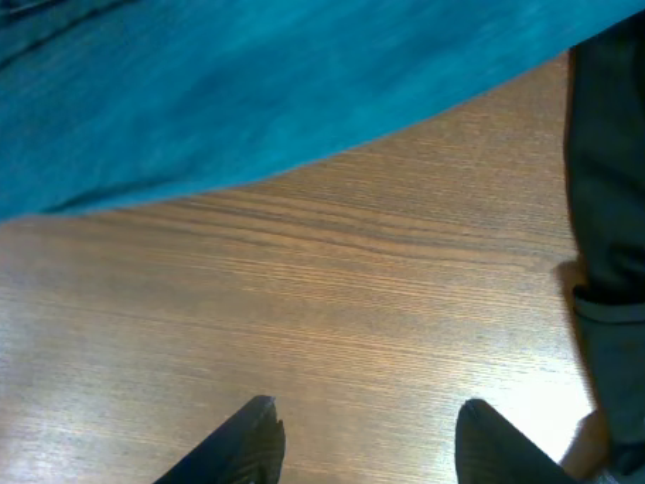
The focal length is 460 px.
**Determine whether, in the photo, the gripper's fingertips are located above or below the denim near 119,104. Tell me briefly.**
In the photo, the gripper's fingertips are below the denim near 119,104.

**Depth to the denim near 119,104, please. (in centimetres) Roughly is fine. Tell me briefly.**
The denim near 119,104 sits 29 cm from the camera.

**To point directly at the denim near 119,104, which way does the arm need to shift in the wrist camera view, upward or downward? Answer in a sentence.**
To line up on the denim near 119,104, the camera view shows the gripper should go up.

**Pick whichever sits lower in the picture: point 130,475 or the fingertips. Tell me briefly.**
In the picture, point 130,475 appears lower than the fingertips.

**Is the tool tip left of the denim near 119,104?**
No

